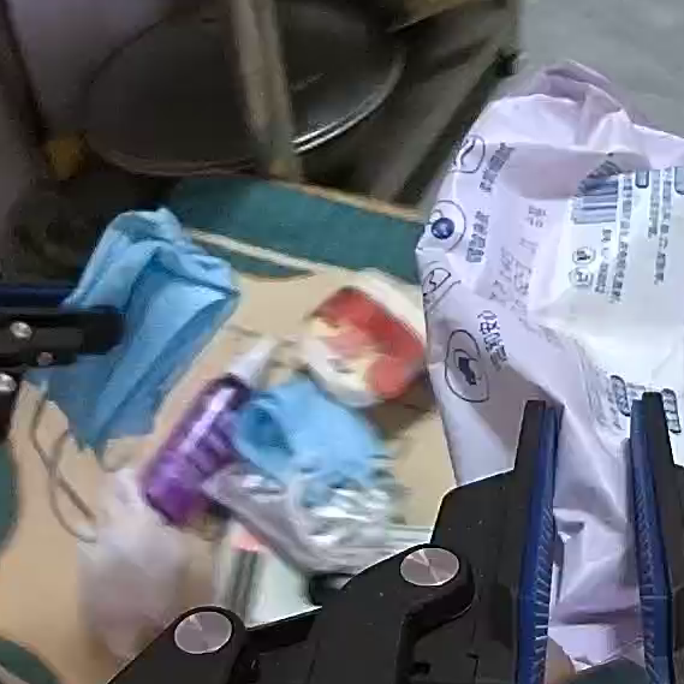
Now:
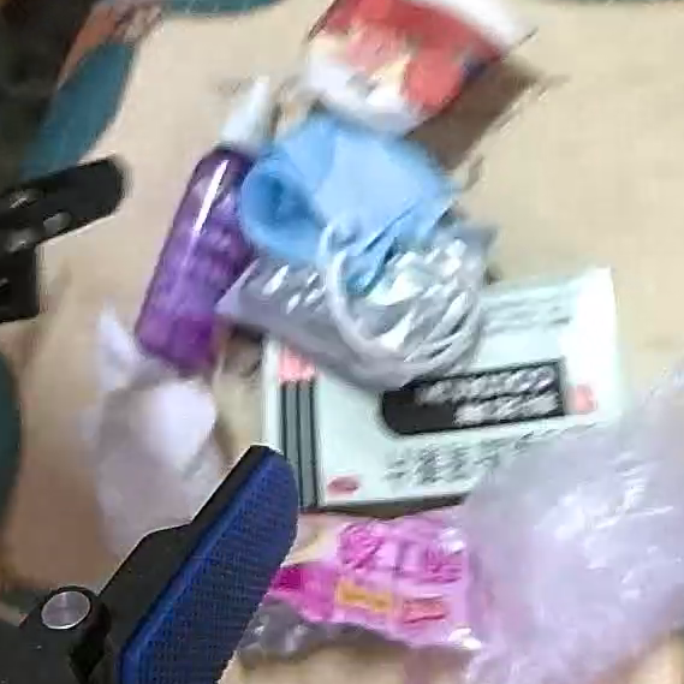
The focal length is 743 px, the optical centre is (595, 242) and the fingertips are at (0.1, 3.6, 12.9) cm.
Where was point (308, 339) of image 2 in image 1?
[263, 526]
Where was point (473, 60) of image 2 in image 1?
[418, 370]
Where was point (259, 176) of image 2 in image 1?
[254, 407]
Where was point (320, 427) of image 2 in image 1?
[260, 585]
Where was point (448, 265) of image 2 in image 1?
[373, 504]
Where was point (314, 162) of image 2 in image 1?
[295, 410]
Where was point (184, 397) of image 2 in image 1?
[164, 537]
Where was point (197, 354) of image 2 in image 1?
[180, 512]
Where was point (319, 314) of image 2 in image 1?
[275, 511]
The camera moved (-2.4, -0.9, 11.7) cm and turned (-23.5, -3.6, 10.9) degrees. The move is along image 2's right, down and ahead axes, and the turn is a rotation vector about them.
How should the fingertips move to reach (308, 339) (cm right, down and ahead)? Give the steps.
In image 1: (263, 526)
Lens distortion: too large to triangulate
Depth by eye ≈ 23.9 cm
Right of the camera ≈ -9.8 cm
Down from the camera ≈ 3.3 cm
Offset = (right, down, depth) - fingertips = (-9.8, 3.3, 23.9) - (0.1, 3.6, 12.9) = (-9.9, -0.3, 11.0) cm
Between the fingers? no
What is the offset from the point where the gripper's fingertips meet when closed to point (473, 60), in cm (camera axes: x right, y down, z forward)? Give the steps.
In image 1: (418, 370)
Lens distortion: too large to triangulate
Depth by eye ≈ 27.3 cm
Right of the camera ≈ -4.7 cm
Down from the camera ≈ -6.9 cm
Offset = (right, down, depth) - fingertips = (-4.7, -6.9, 27.3) - (0.1, 3.6, 12.9) = (-4.8, -10.5, 14.4) cm
Between the fingers? no
